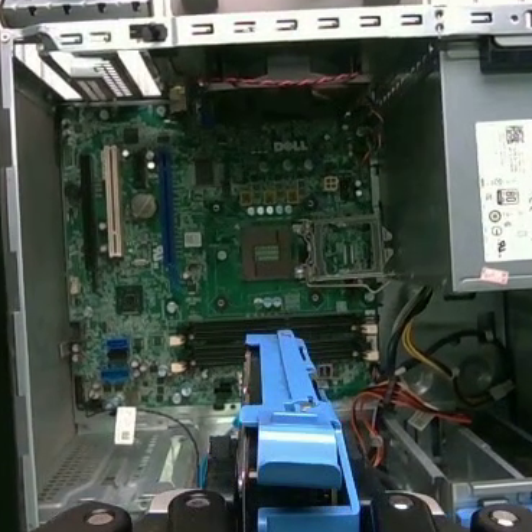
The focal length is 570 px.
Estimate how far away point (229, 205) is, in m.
0.451
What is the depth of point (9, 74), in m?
0.298
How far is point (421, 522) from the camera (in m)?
0.106
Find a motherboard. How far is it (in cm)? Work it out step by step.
Location: (216, 228)
Edge pixels: (66, 258), (386, 252)
Span in the image = sqrt((386 - 66)**2 + (258 - 252)**2) = 320 px
Real span ~ 24.7 cm
Depth = focal length * real span / span in the image = 570 * 24.7 / 320 = 44.0 cm
